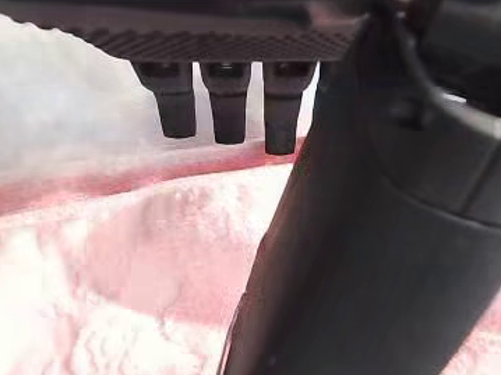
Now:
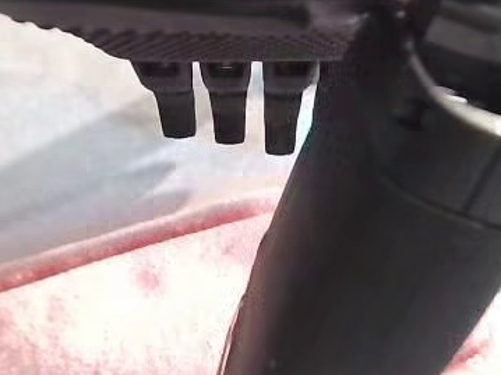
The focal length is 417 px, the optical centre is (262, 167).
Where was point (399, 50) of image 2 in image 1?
on the gripper
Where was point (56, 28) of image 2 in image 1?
on the gripper
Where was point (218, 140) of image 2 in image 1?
on the gripper
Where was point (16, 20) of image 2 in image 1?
on the gripper
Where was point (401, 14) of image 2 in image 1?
on the gripper
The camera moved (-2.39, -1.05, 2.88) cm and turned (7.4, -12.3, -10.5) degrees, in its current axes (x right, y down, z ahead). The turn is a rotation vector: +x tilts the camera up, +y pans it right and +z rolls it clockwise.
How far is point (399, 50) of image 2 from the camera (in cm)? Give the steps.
Match in image 1: it moves with the camera, so can't triangulate
Depth by eye: about 8.0 cm
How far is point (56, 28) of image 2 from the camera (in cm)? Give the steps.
Match in image 1: it moves with the camera, so can't triangulate
Depth by eye: about 4.8 cm
